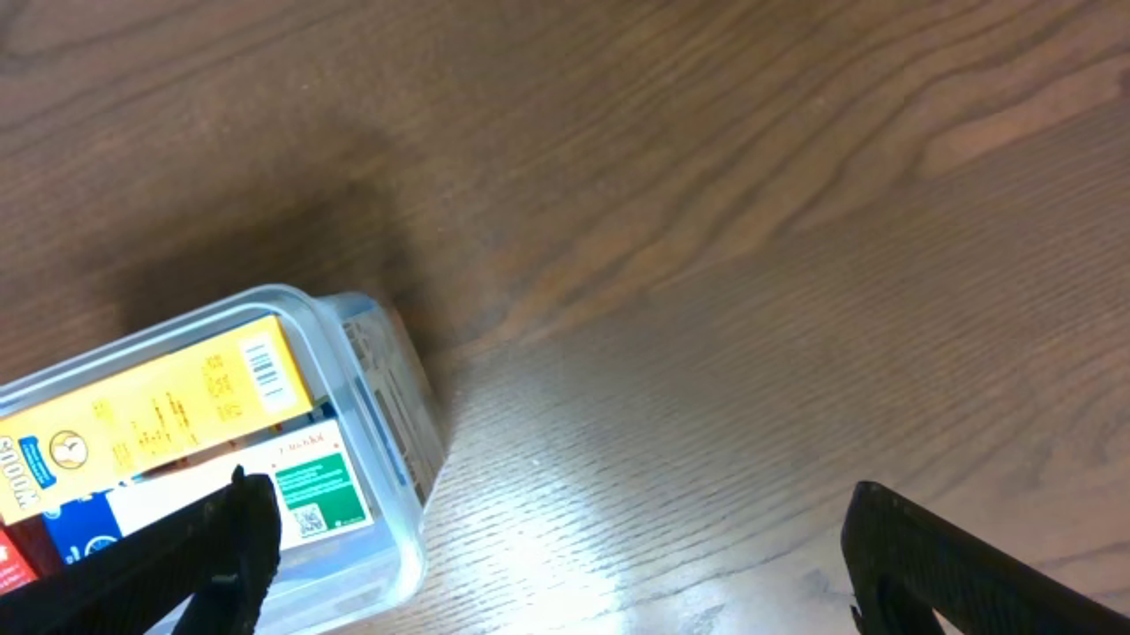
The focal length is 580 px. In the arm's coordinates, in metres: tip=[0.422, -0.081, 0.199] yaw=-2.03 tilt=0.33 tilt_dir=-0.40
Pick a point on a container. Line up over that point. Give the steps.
Container: pixel (350, 574)
Spot straight below the gripper: (569, 342)
Error right in the picture ≈ -0.097 m
Error up in the picture ≈ -0.098 m
Picture right, in the arm's axes = (cos(yaw), sin(yaw)) = (cos(-2.03), sin(-2.03)) = (-0.443, -0.896)
Picture up, in the arm's axes = (-sin(yaw), cos(yaw)) = (0.896, -0.443)
Move = error right × picture right + error up × picture up = -0.097 × (-0.443, -0.896) + (-0.098) × (0.896, -0.443) = (-0.045, 0.130) m
Goal = tip + move = (0.422, -0.081) + (-0.045, 0.130) = (0.377, 0.049) m
Length of the move = √((-0.045)² + 0.130²) = 0.138 m
Already lined up (within 0.02 m)? 0.138 ≥ 0.02, so no
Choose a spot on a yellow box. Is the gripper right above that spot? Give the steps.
Yellow box: pixel (221, 388)
Spot straight below the gripper: (569, 342)
Error right in the picture ≈ -0.133 m
Error up in the picture ≈ -0.007 m
Picture right, in the arm's axes = (cos(yaw), sin(yaw)) = (cos(-2.03), sin(-2.03)) = (-0.443, -0.896)
Picture up, in the arm's axes = (-sin(yaw), cos(yaw)) = (0.896, -0.443)
Move = error right × picture right + error up × picture up = -0.133 × (-0.443, -0.896) + (-0.007) × (0.896, -0.443) = (0.053, 0.122) m
Goal = tip + move = (0.422, -0.081) + (0.053, 0.122) = (0.475, 0.041) m
Length of the move = √(0.053² + 0.122²) = 0.133 m
Lined up (within 0.02 m)? 0.133 ≥ 0.02, so no
